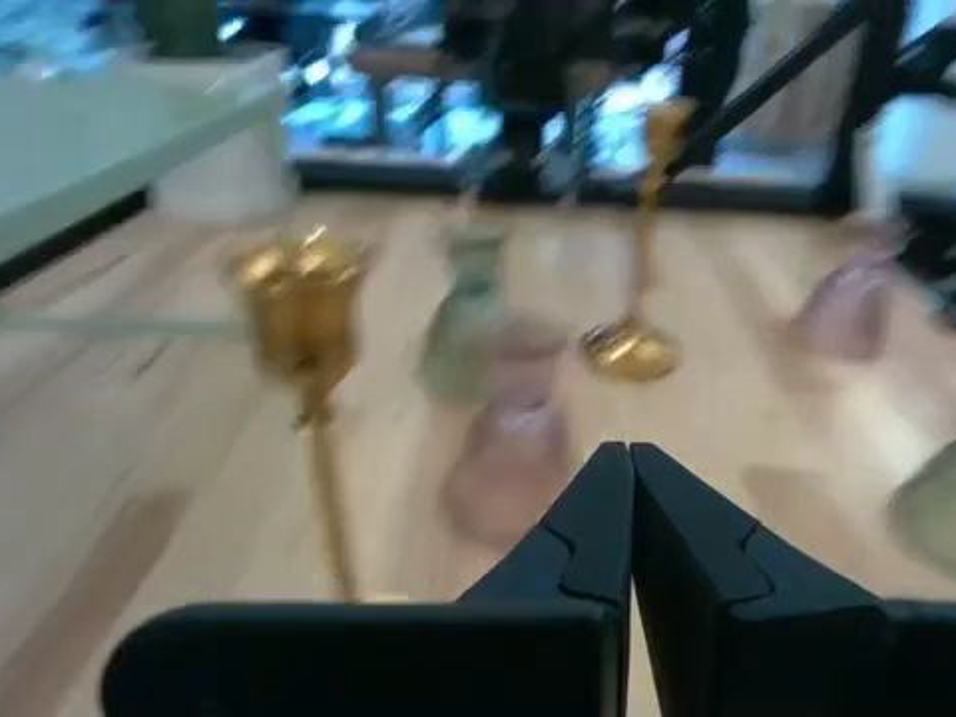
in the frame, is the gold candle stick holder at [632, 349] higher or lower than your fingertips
higher
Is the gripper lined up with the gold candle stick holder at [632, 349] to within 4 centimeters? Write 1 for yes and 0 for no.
0
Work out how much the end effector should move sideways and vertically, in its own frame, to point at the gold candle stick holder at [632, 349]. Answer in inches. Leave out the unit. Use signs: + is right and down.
[1.1, 3.2]
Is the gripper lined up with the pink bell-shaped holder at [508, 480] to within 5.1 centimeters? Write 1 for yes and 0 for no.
0
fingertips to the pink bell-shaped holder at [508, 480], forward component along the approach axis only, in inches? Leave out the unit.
6.3
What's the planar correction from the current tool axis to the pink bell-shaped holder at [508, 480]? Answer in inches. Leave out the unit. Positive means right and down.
[-1.6, 3.7]
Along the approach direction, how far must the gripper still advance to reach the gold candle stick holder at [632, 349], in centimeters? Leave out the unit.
31.4
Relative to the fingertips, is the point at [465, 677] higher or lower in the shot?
lower
